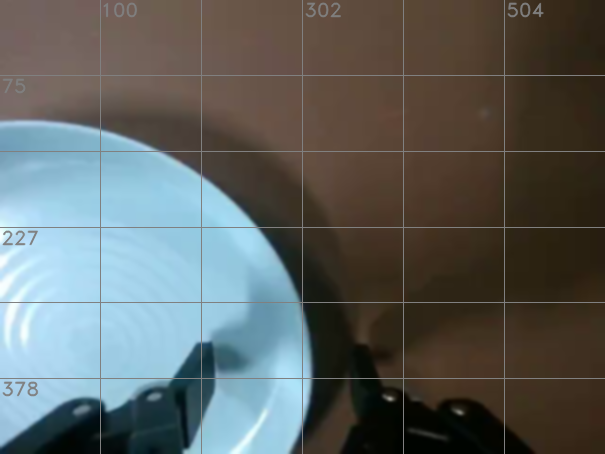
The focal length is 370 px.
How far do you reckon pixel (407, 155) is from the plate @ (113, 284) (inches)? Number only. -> 5.0
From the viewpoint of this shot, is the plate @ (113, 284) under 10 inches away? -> yep
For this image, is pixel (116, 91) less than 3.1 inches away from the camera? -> nope
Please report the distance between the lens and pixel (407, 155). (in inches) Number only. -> 5.5
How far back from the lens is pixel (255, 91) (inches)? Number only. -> 5.3
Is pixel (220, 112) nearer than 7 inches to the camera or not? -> yep
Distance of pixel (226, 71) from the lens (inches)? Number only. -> 5.2
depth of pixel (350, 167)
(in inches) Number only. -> 5.5
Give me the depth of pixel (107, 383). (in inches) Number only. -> 6.1
